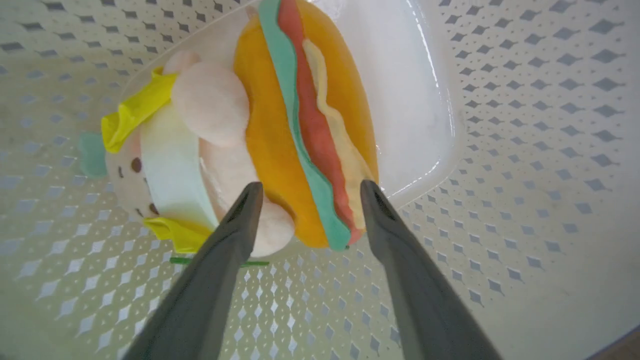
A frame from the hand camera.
How far are the spot at x=586, y=228 and the spot at x=417, y=120 from each other? Answer in meters. Return JSON.
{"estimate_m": 0.113}
How far are the spot at x=592, y=235 and the spot at x=438, y=73 from each other? Answer in meters. Return JSON.
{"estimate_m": 0.125}
How far are the spot at x=469, y=55 and the spot at x=574, y=227 from each other? Answer in meters. Return JSON.
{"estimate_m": 0.111}
